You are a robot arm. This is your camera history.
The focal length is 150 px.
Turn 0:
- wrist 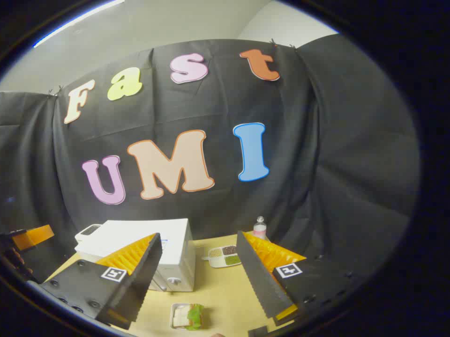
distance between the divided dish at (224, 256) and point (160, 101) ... 851 mm.
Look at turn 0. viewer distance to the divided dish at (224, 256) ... 574 mm.
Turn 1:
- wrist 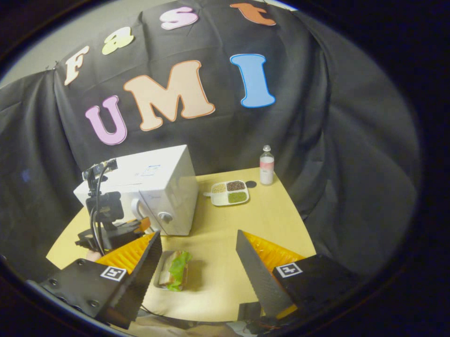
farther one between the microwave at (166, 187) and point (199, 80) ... Point (199, 80).
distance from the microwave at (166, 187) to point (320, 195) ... 920 mm.
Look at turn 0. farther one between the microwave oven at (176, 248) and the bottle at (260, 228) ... The bottle.
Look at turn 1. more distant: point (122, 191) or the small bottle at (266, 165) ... The small bottle at (266, 165).
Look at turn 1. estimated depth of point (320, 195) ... 817 mm.
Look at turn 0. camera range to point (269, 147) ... 686 mm.
